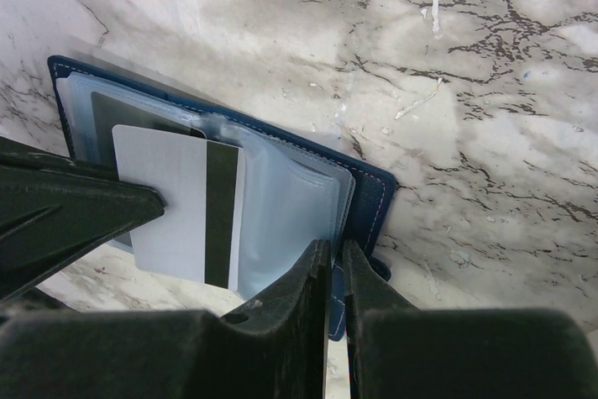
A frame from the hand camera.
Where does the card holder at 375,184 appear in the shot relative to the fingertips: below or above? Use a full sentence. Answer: The card holder at 375,184 appears above the fingertips in the shot.
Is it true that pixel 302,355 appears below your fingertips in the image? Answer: Yes.
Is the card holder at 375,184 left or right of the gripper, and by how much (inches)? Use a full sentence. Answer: For the fingers to line up with the card holder at 375,184, the hand should shift 0.6 in to the right.
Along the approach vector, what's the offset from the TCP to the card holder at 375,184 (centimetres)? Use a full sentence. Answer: The fingertips would draw even with the card holder at 375,184 after a forward move of 1.3 cm.
